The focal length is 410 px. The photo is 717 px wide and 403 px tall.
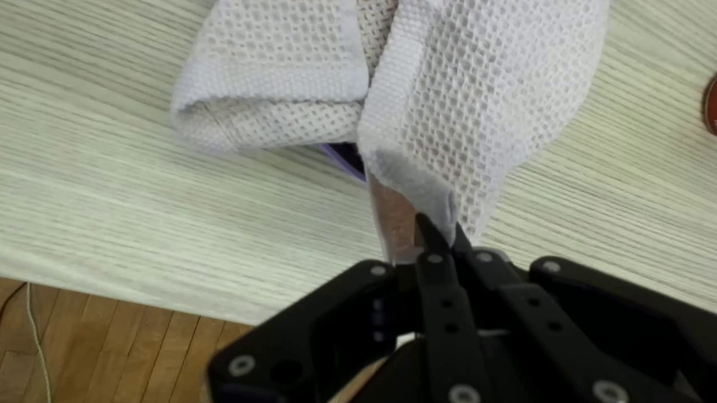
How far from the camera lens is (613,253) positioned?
31.7cm

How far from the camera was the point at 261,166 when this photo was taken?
0.769 ft

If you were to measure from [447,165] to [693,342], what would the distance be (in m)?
0.104

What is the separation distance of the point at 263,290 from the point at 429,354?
184 millimetres

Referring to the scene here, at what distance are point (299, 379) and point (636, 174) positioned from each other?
0.321m

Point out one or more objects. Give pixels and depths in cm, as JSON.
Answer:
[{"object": "pale pinkish-white waffle-weave cloth", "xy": [482, 101], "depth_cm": 17.3}]

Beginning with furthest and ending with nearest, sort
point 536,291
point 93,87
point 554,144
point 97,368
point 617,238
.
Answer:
point 97,368
point 617,238
point 554,144
point 93,87
point 536,291

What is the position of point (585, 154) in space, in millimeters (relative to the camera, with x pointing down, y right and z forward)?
(-30, 161, 294)

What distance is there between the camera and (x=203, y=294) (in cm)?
23.7

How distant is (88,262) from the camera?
219 millimetres

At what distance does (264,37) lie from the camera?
18.1 cm

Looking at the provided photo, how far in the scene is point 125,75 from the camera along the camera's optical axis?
8.24 inches

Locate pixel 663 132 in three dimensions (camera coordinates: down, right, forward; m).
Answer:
(-0.048, 0.228, 0.310)

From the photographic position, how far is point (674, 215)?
327 mm

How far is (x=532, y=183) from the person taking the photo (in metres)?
0.286

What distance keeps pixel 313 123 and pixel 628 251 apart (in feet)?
0.909

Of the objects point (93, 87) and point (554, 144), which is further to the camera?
point (554, 144)

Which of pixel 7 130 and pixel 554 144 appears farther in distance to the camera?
pixel 554 144
